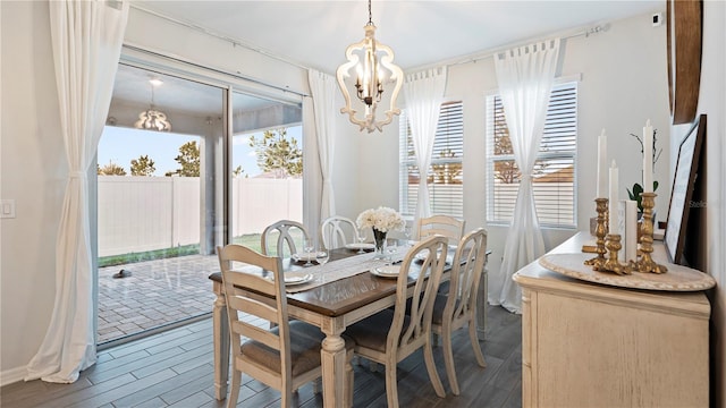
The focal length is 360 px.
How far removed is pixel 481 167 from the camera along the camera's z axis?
3994mm

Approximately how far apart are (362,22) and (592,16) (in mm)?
1971

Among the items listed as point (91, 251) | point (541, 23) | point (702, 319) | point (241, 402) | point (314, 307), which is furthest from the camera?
point (541, 23)

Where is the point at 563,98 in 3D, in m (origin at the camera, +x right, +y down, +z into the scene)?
(1.94, -1.03, 3.53)

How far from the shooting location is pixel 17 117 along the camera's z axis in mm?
2363

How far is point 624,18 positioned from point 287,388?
387cm

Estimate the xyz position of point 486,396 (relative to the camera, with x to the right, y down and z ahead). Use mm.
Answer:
(729, 1140, 2158)

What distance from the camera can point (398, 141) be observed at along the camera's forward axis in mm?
4703

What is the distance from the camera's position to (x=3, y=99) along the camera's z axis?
7.59 ft

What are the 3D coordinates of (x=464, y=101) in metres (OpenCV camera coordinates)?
(1.14, -1.16, 4.10)

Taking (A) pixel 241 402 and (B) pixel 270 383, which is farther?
(A) pixel 241 402

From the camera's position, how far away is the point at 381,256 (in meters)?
2.64

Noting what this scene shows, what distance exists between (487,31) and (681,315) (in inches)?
124

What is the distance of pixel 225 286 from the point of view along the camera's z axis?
179 centimetres

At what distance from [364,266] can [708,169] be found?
174 centimetres

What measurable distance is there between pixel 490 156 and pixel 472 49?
3.77 feet

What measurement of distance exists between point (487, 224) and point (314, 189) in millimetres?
2027

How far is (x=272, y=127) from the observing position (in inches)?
163

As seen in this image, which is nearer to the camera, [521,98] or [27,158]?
[27,158]

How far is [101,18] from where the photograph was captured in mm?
2576

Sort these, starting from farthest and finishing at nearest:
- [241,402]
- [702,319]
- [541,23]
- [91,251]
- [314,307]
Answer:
1. [541,23]
2. [91,251]
3. [241,402]
4. [314,307]
5. [702,319]

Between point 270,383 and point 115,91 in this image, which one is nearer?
point 270,383

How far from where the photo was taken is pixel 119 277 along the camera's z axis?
3111mm
